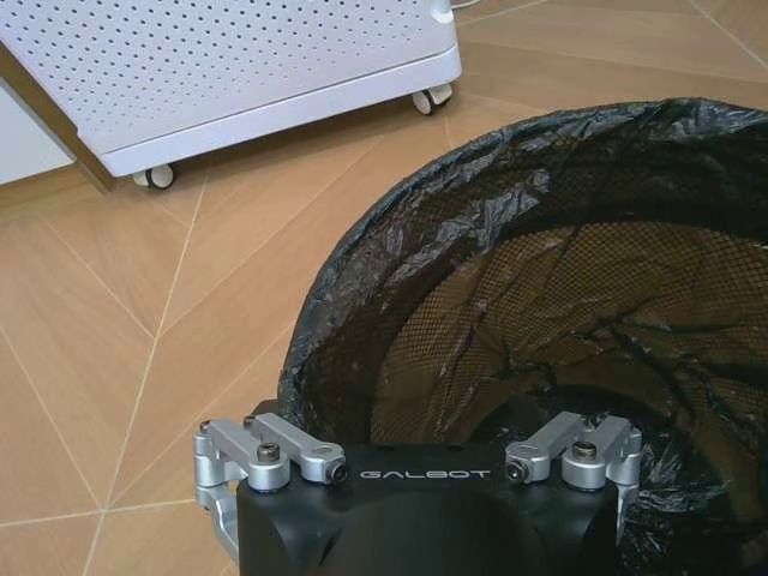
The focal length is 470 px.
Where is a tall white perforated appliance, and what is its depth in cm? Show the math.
Location: (161, 81)
Edges: (43, 88), (448, 88)
Apparent span = 448 - 43 = 405 px
Physical span ≈ 55.6 cm
Distance = focal length * physical span / apparent span = 470 * 55.6 / 405 = 64.5 cm
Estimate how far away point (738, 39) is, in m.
0.627
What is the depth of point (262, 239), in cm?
63.1
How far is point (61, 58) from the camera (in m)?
0.604
